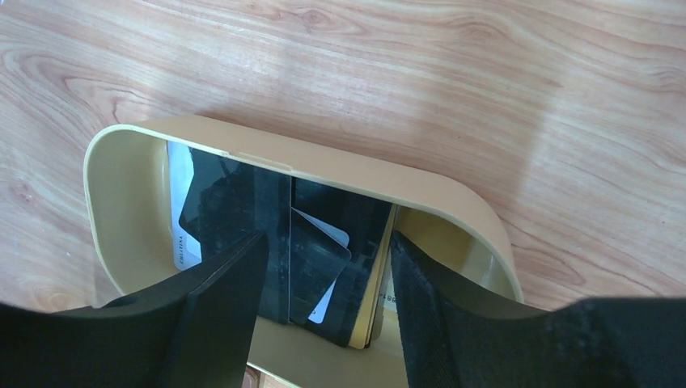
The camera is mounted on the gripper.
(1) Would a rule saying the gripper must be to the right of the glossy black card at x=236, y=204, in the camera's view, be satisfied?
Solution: Yes.
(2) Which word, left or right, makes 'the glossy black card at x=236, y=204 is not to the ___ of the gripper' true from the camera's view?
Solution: Right.
